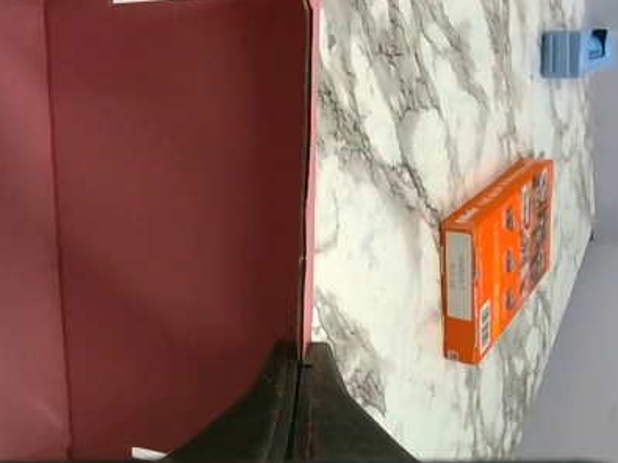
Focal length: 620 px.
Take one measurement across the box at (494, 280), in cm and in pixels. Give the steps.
Physical size ≈ 12.1 cm
Endpoints: (492, 344), (498, 178)
Size in pixels = sqrt((498 - 492)^2 + (344 - 178)^2) = 166 px
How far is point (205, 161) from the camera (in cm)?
14.7
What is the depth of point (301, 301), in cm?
13.6
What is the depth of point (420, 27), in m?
0.330
